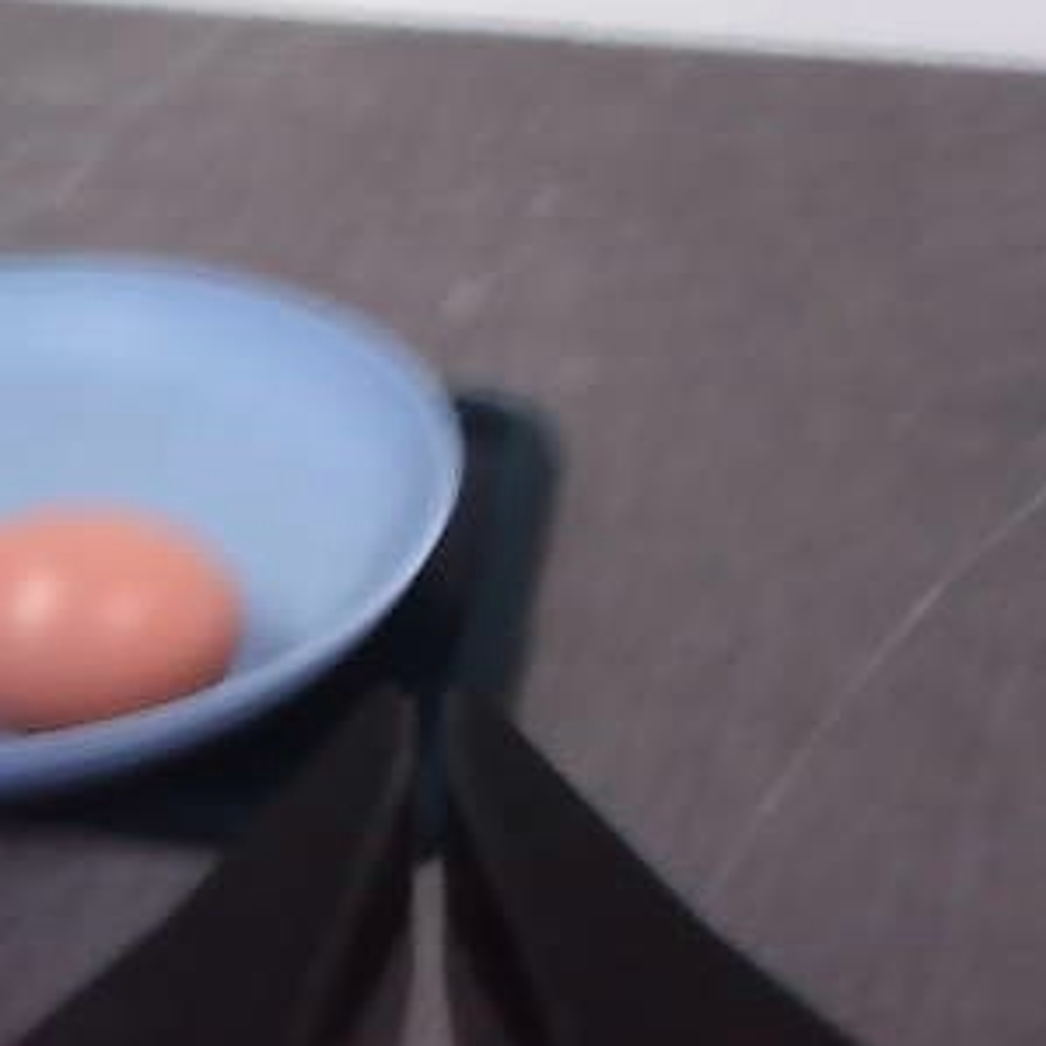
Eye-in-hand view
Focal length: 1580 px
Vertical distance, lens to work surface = 9 in
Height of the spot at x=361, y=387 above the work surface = 1 in
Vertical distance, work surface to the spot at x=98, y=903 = 0 in
